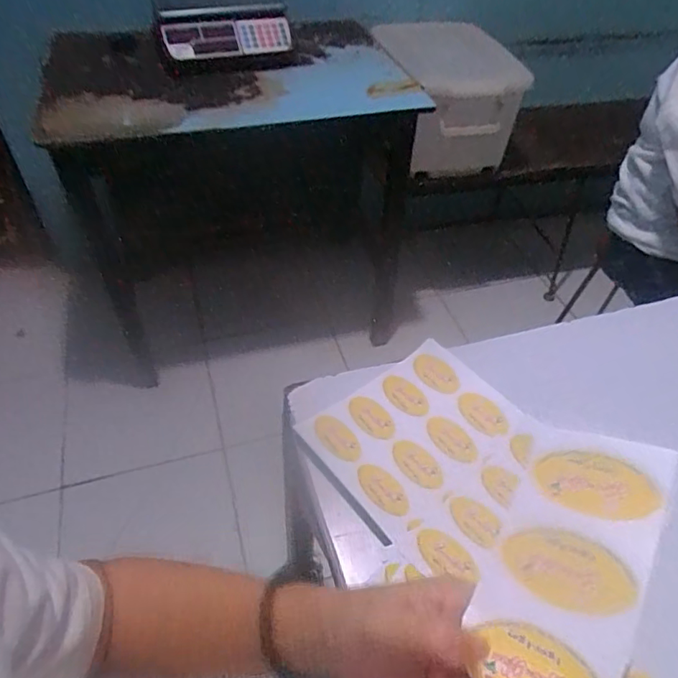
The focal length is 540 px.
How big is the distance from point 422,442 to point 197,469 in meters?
1.01

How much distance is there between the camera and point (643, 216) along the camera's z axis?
1018 mm

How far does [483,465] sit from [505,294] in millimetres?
1564

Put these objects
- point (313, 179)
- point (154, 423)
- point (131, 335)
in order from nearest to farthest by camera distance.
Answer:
1. point (313, 179)
2. point (154, 423)
3. point (131, 335)

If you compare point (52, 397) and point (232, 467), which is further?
point (52, 397)

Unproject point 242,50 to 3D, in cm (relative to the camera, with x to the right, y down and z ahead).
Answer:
(-22.2, -66.1, 123.7)

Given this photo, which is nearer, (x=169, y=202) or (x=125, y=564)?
(x=125, y=564)

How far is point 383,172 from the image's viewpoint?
4.514 feet

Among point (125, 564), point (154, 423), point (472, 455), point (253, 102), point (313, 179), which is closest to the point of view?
point (125, 564)

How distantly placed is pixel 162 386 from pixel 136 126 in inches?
31.43

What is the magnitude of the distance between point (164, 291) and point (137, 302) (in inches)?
4.44

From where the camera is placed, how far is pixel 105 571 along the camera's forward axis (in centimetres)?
39.2

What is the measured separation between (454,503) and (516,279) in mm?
1609

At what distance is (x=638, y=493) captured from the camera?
273 millimetres

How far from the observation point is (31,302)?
1.78 meters

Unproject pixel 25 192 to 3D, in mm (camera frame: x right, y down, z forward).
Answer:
(-975, -457, 1678)

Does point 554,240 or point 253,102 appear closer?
point 253,102

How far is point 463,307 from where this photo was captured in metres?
2.04

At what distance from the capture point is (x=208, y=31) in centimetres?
134.2

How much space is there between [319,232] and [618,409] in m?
1.07

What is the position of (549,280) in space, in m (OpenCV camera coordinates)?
(0.771, -0.214, 1.972)

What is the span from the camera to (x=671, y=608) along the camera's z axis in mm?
464

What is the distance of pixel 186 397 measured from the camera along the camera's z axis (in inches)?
62.96
